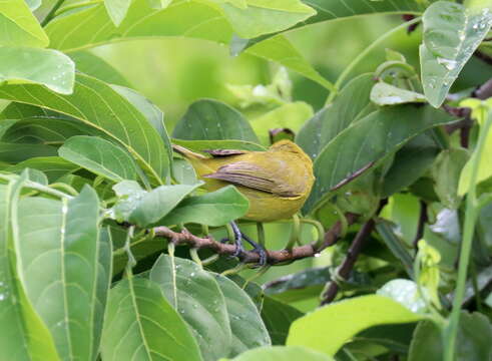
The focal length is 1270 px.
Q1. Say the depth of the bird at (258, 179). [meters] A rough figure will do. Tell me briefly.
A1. The distance between the lens and the bird at (258, 179) is 0.91 meters.

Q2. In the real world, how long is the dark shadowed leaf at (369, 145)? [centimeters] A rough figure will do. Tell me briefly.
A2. Measured along its longest side, the dark shadowed leaf at (369, 145) is about 10 centimeters.

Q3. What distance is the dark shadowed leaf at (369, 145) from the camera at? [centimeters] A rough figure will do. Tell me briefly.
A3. The estimated depth of the dark shadowed leaf at (369, 145) from the camera is 77 centimeters.

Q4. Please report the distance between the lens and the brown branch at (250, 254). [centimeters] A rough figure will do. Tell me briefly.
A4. The range from the camera to the brown branch at (250, 254) is 69 centimeters.

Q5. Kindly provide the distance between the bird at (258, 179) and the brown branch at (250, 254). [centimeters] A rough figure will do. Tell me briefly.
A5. Going straight from the bird at (258, 179) to the brown branch at (250, 254) covers 22 centimeters.

